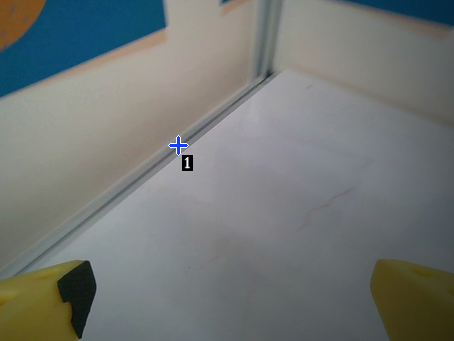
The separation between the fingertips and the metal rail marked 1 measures 13.2 in.
